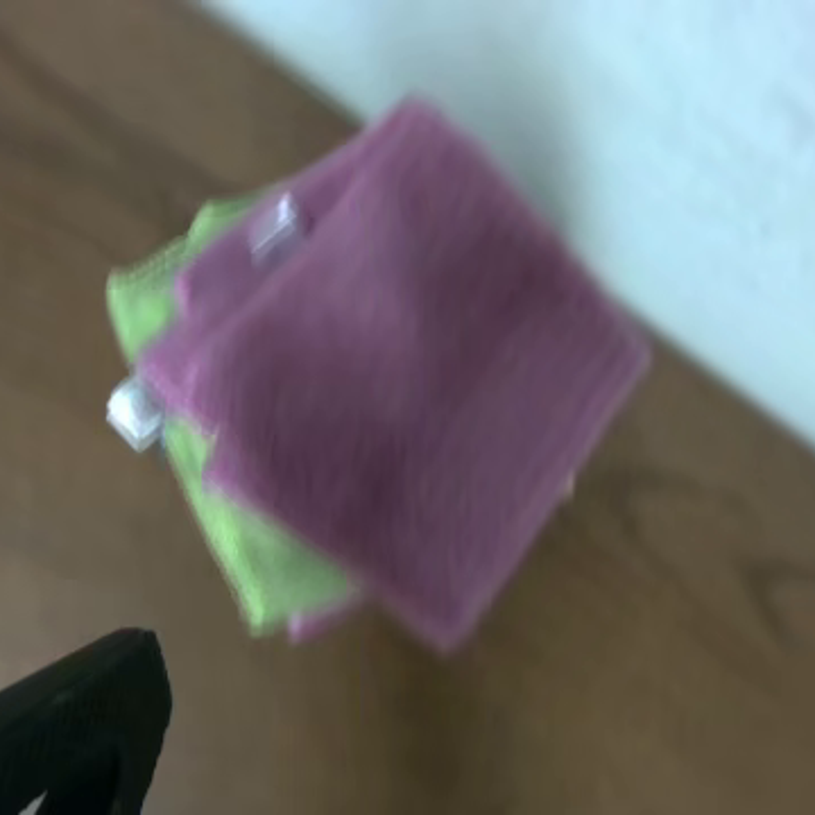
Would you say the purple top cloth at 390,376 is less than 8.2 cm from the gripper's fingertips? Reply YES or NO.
NO
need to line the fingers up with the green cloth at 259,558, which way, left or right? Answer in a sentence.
Relative to the gripper, the green cloth at 259,558 is on the left.
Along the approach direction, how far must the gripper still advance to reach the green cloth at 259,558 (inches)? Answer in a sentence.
To be level with the green cloth at 259,558, the gripper must still advance 5.8 in.
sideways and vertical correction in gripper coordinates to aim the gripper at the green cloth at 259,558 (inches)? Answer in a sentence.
To line the gripper up with the green cloth at 259,558 in its own frame, it should move 3.4 in to the left and 3.7 in down.
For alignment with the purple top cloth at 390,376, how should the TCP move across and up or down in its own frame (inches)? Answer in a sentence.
In the tool frame, pointing the fingers straight at the purple top cloth at 390,376 calls for a shift of 1.4 in to the left and 1.1 in down.
